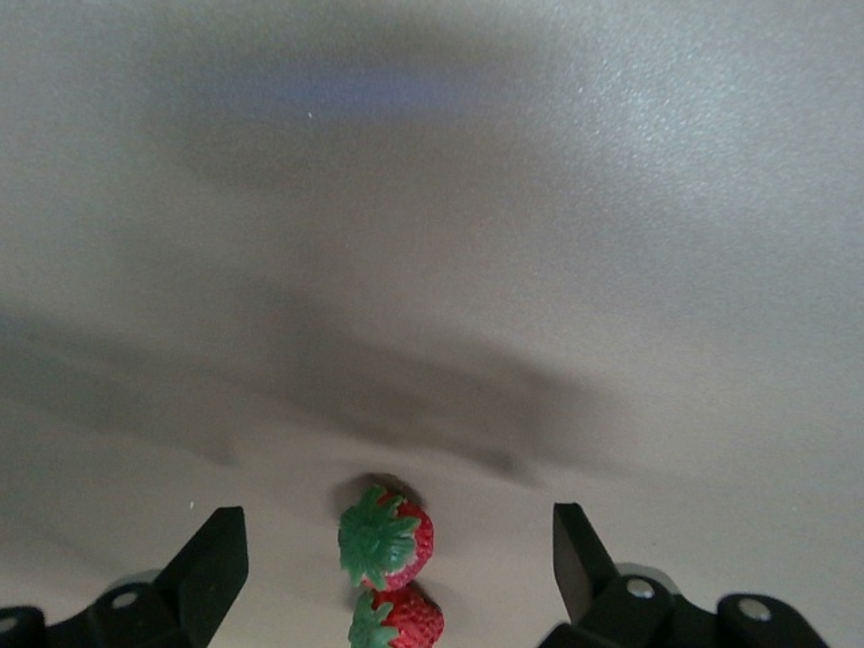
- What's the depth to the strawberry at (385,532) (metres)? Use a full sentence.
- Along the camera's viewing axis, the strawberry at (385,532) is 0.170 m out.
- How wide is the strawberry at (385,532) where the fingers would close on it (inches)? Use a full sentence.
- To grasp the strawberry at (385,532), the gripper must open about 1.3 in.
